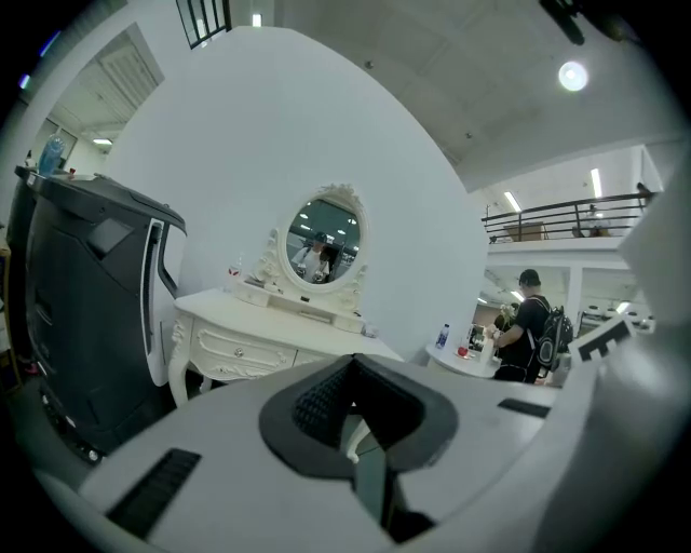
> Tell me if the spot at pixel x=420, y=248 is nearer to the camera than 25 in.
no
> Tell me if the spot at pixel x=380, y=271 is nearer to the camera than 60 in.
yes
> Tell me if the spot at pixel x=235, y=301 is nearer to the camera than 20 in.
no
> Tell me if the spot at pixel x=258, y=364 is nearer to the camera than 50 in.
yes
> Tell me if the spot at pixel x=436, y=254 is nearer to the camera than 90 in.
yes
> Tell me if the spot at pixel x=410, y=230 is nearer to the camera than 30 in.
no
